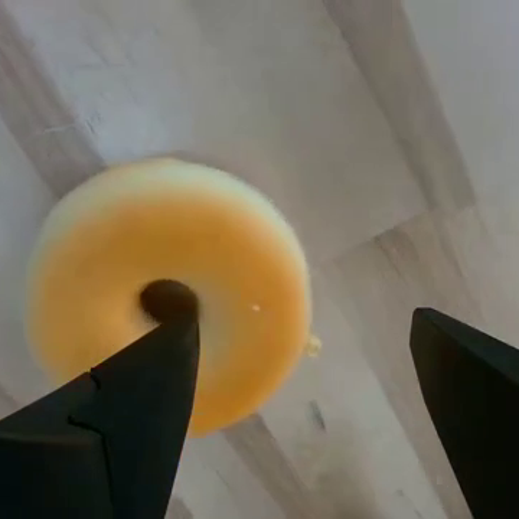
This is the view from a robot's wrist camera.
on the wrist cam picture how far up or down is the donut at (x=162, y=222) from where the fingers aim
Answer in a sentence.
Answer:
Jog 18 mm up.
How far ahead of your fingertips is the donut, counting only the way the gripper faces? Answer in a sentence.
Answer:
It's 29 mm.
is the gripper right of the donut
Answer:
yes
